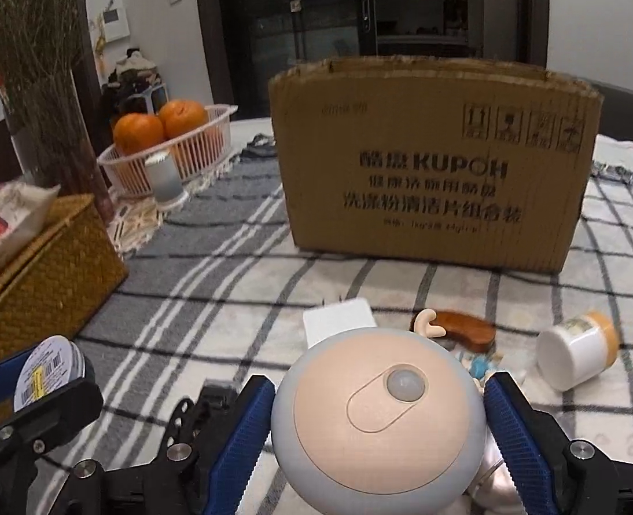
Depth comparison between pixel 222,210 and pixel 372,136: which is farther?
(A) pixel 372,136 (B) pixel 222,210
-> (B) pixel 222,210
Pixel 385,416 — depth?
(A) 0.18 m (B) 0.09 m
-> (B) 0.09 m
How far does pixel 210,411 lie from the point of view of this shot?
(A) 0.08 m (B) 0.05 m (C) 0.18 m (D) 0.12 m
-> (C) 0.18 m
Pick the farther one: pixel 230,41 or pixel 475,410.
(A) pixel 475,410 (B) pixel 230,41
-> (B) pixel 230,41
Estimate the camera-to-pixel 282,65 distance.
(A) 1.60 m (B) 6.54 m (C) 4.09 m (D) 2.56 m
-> (A) 1.60 m
